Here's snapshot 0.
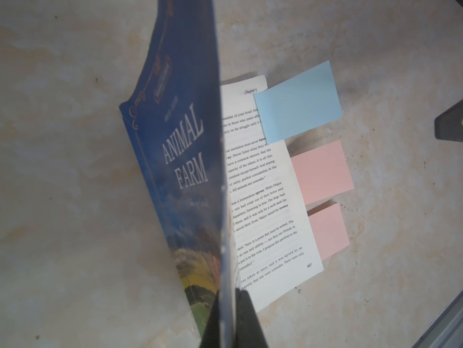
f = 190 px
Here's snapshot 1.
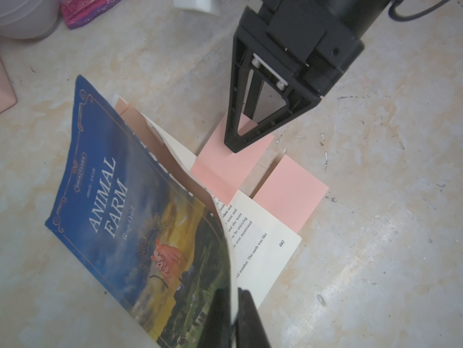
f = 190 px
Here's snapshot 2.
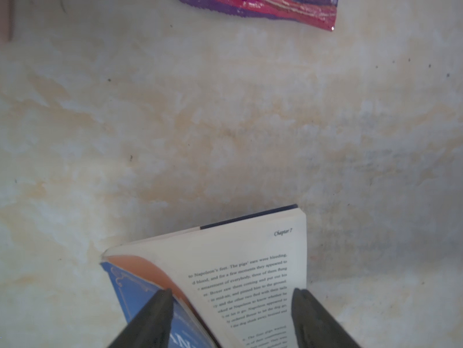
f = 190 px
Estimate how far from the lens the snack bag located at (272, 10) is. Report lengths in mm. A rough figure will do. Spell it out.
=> one hundred forty-nine millimetres
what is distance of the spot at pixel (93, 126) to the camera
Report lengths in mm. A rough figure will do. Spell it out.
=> one hundred forty-six millimetres
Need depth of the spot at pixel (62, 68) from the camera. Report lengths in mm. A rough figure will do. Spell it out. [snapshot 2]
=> one hundred thirty-eight millimetres
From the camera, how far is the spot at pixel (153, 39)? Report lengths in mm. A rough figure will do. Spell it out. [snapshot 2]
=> one hundred forty-six millimetres
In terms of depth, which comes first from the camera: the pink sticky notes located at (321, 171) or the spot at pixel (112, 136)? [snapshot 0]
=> the spot at pixel (112, 136)
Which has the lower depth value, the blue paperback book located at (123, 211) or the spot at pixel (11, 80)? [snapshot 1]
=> the blue paperback book located at (123, 211)
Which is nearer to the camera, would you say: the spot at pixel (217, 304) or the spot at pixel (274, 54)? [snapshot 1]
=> the spot at pixel (217, 304)
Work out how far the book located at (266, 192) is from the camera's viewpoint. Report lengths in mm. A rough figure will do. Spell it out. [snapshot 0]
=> two hundred three millimetres
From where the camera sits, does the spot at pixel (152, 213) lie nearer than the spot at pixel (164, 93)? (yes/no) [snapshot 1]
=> yes
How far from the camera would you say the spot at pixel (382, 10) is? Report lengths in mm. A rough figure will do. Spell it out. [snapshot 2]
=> one hundred seventy-three millimetres
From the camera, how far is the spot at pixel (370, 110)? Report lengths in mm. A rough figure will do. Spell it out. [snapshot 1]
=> two hundred seven millimetres
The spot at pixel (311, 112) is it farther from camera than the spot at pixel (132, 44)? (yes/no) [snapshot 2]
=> yes
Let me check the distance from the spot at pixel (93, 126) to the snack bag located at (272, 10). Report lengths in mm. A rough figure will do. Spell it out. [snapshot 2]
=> one hundred fifty-eight millimetres
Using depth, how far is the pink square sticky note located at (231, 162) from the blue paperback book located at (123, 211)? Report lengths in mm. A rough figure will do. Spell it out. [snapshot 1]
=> one hundred twelve millimetres
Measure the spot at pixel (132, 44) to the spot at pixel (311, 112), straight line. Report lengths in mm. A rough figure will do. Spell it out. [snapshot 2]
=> one hundred fifty-two millimetres
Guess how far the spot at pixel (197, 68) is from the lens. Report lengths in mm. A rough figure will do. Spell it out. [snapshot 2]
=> one hundred fifty-three millimetres
